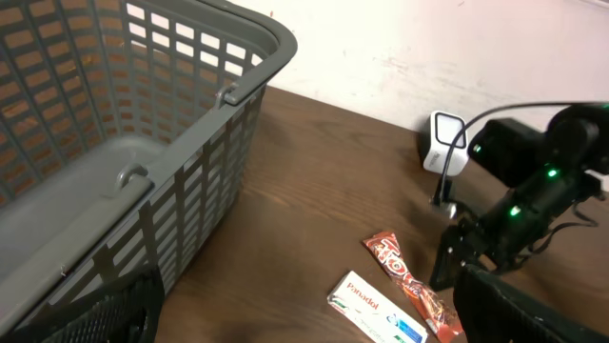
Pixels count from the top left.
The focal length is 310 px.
Operator: quick check: pixel (x=288, y=100) or pixel (x=303, y=329) closer to cam? Reply in plain English.
Robot: It looks like pixel (x=303, y=329) is nearer.
Operator: quick check: pixel (x=127, y=287) or pixel (x=225, y=244) closer to cam? Reply in plain English.
Robot: It looks like pixel (x=127, y=287) is nearer.
Operator: quick check: pixel (x=110, y=207) or pixel (x=530, y=38) closer to cam? Reply in plain English.
Robot: It looks like pixel (x=110, y=207) is nearer.
Operator: Compute the depth of pixel (x=322, y=29) in camera coordinates. Reply in plain English.
Robot: Roughly 65.8 cm from the viewpoint.
Operator: Estimate the true distance between pixel (x=322, y=29) and pixel (x=288, y=100). Reply in plain English.
Robot: approx 17.4 cm
